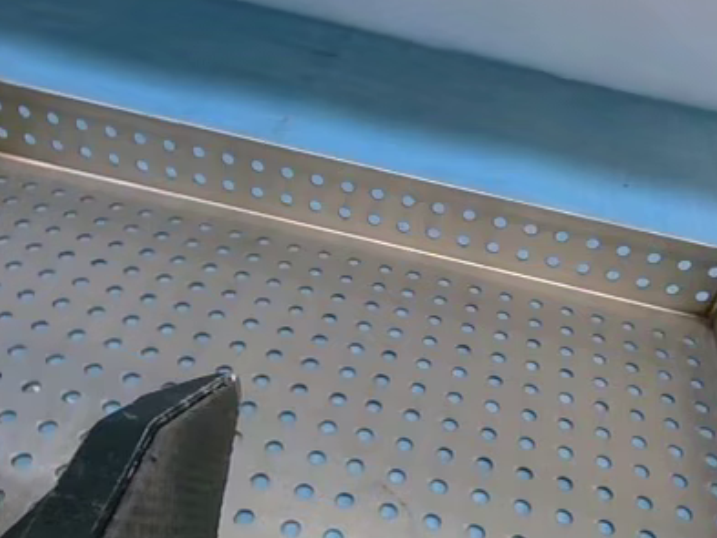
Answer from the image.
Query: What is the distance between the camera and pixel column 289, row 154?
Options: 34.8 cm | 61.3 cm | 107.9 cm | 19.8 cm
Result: 34.8 cm
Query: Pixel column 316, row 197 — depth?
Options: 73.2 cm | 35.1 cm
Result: 35.1 cm
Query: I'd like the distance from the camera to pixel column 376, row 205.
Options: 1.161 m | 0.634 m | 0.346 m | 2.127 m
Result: 0.346 m
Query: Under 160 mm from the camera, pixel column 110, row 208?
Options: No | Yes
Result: No
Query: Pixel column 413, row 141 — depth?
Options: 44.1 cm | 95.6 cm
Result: 44.1 cm
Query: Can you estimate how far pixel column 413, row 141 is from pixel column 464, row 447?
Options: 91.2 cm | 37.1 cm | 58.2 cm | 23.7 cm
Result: 23.7 cm
